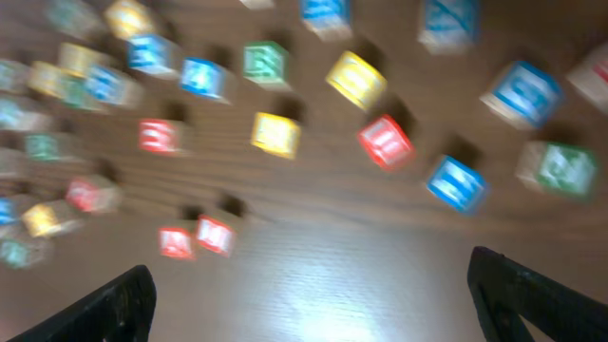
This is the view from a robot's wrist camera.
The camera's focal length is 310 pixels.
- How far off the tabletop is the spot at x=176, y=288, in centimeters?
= 0.0
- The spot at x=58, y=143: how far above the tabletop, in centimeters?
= 1.9
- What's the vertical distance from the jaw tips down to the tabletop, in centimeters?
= 19.8
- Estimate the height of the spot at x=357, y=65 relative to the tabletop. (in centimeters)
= 3.1
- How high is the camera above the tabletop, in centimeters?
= 28.7
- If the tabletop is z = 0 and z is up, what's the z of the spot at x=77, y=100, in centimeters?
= 3.1
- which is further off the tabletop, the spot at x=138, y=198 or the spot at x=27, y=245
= spot at x=27, y=245
